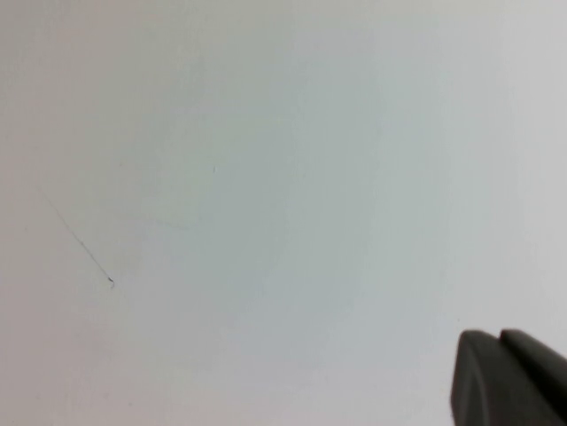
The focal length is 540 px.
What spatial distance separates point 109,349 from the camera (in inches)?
22.67

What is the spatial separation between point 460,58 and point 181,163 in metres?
0.307

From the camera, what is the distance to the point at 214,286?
22.52 inches

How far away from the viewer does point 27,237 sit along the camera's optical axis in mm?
574

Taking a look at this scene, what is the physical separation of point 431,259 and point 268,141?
0.691 feet

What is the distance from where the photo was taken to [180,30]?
56.1cm

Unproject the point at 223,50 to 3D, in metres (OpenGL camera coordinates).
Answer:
(-0.060, 0.181, -0.560)

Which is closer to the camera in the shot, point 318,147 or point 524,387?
point 524,387

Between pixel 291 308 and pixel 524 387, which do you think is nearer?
pixel 524 387

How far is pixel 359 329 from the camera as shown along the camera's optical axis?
22.66 inches

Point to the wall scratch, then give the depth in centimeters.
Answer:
[89, 253], 57.3 centimeters

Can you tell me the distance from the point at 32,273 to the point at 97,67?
228 millimetres

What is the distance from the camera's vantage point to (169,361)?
57.6 centimetres

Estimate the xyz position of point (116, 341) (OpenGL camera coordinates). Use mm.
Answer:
(-176, -124, -575)

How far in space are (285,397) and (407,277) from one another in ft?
0.601

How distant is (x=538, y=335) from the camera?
1.857 feet

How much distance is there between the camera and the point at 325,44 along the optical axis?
0.556 meters
